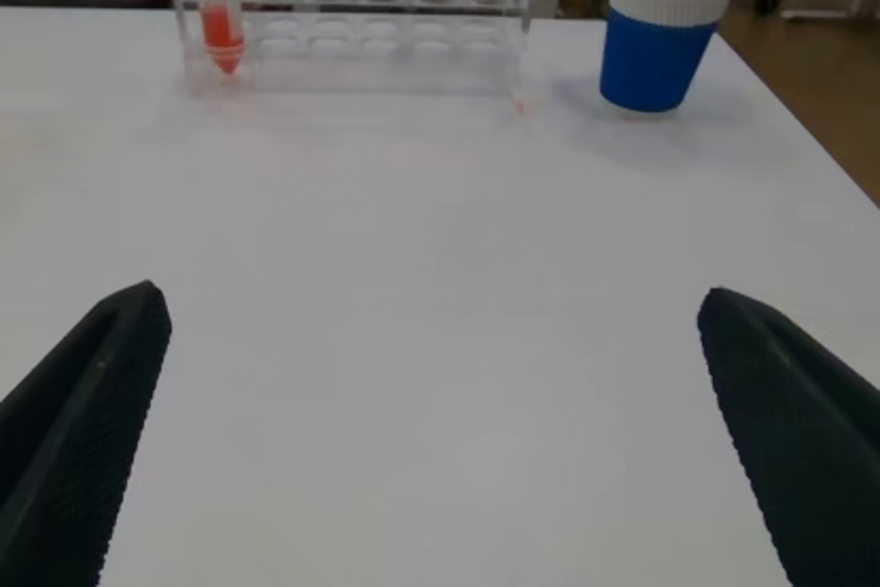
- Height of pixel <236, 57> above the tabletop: 1 in
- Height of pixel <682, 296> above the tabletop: 0 in
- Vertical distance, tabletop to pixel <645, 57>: 2 in
